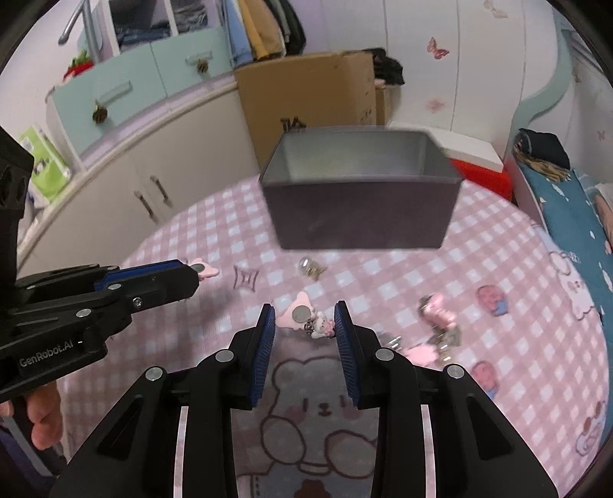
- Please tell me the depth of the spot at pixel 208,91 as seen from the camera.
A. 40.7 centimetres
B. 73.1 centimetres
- B
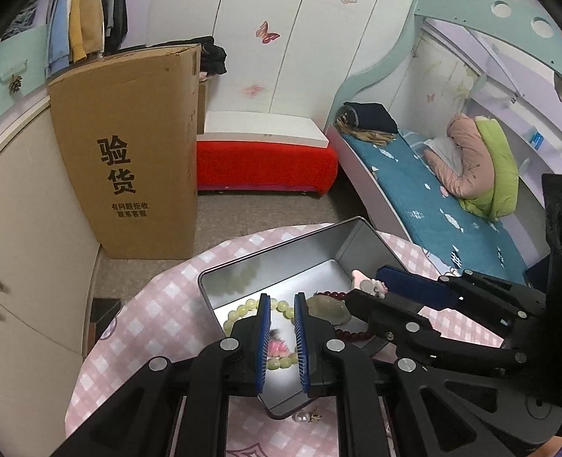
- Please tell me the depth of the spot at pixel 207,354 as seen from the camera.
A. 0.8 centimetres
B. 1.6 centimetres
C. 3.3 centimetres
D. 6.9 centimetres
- D
